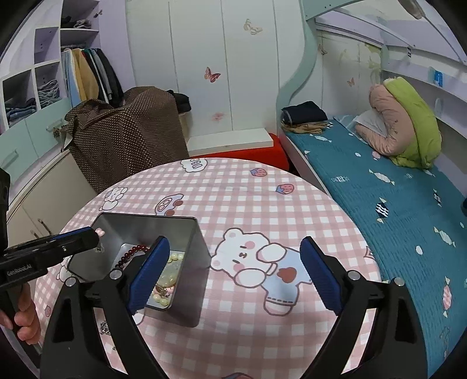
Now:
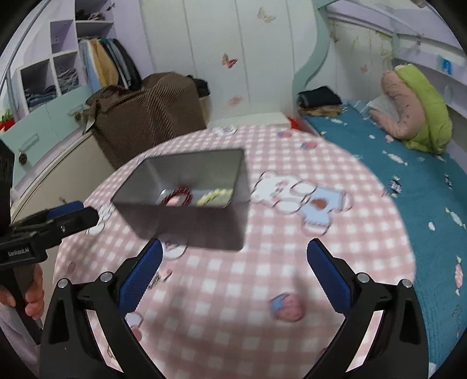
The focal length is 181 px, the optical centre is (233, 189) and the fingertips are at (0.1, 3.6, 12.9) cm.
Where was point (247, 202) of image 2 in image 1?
[207, 268]
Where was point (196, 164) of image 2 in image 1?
[152, 225]
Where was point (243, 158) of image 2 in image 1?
[197, 225]
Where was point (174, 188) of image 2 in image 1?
[133, 243]
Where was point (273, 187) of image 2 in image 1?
[236, 250]
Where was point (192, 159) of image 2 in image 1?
[147, 220]
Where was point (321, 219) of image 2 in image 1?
[287, 296]
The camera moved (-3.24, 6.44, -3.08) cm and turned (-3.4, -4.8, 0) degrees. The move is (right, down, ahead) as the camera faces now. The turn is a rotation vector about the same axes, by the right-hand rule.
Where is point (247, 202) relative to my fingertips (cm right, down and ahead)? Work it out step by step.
In image 1: (207, 268)
Lens distortion: too large to triangulate
Depth by eye ≈ 20.6 cm
Right of the camera = (x - centre x) × depth / focal length = (247 - 233) × 20.6 / 181 = 1.6 cm
Down from the camera = (y - centre y) × depth / focal length = (202 - 189) × 20.6 / 181 = 1.5 cm
From the fingertips = (right, down, depth) - fingertips = (1.6, 1.5, 20.6) - (0.1, 3.6, 12.9) = (1.5, -2.1, 7.7) cm
Would closing now pinch that exact spot? no
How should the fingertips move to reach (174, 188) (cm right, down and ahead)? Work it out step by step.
In image 1: (133, 243)
Lens distortion: too large to triangulate
Depth by eye ≈ 26.4 cm
Right of the camera ≈ -9.0 cm
Down from the camera ≈ -0.2 cm
From the fingertips = (right, down, depth) - fingertips = (-9.0, -0.2, 26.4) - (0.1, 3.6, 12.9) = (-9.1, -3.8, 13.5) cm
Would closing now pinch that exact spot? no
